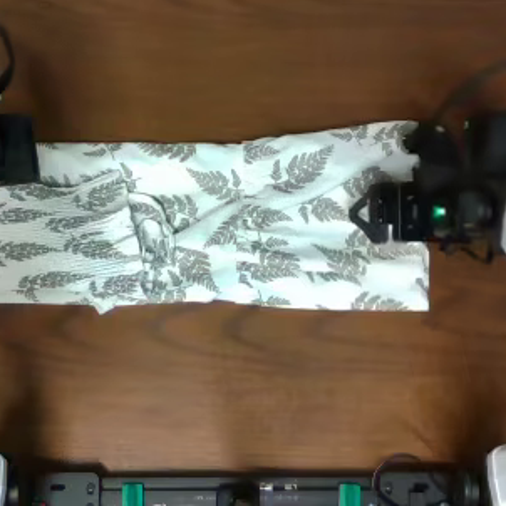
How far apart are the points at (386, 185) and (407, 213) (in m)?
0.039
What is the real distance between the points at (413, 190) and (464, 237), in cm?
7.6
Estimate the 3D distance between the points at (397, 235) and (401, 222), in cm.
1.5
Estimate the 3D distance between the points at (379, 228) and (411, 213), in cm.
3.8
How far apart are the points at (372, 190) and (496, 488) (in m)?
0.326
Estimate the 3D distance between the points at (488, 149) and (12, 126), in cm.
45.8
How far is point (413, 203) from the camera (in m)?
0.827
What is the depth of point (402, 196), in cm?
82.2
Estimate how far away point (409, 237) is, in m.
0.825
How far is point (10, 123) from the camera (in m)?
0.733
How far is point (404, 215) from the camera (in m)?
0.822
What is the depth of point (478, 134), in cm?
75.3
